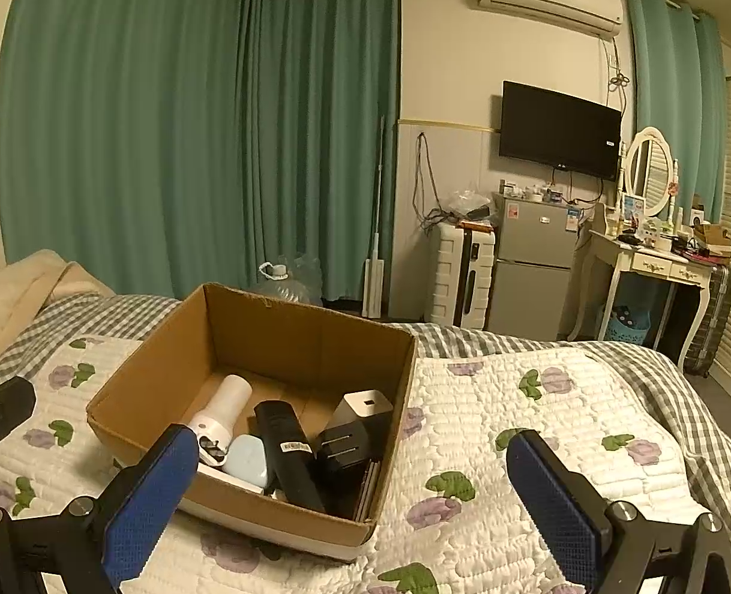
Who's closer to the camera, the spot at pixel 126,189 or the spot at pixel 218,83? Answer in a sentence. Answer: Between the spot at pixel 126,189 and the spot at pixel 218,83, the one more in the foreground is the spot at pixel 126,189.
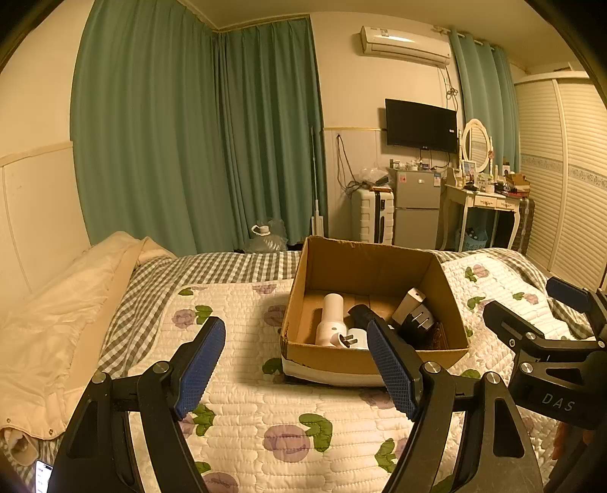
Who's closer to the camera, the spot at pixel 309,428 or the spot at pixel 433,210? Answer in a sentence. Answer: Between the spot at pixel 309,428 and the spot at pixel 433,210, the one more in the foreground is the spot at pixel 309,428.
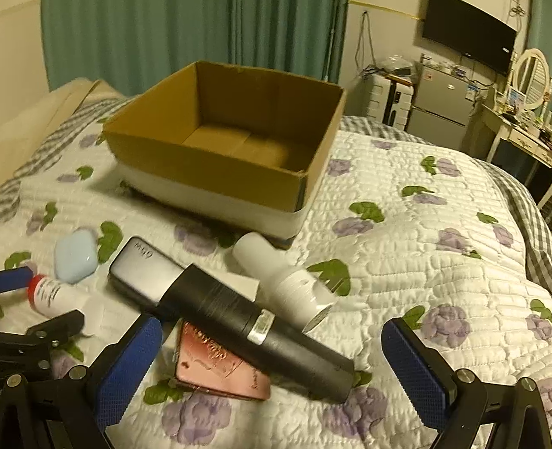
Who's closer to the camera, the spot at pixel 473,358 or the spot at pixel 129,309? Answer in a sentence. Answer: Between the spot at pixel 473,358 and the spot at pixel 129,309, the one more in the foreground is the spot at pixel 473,358.
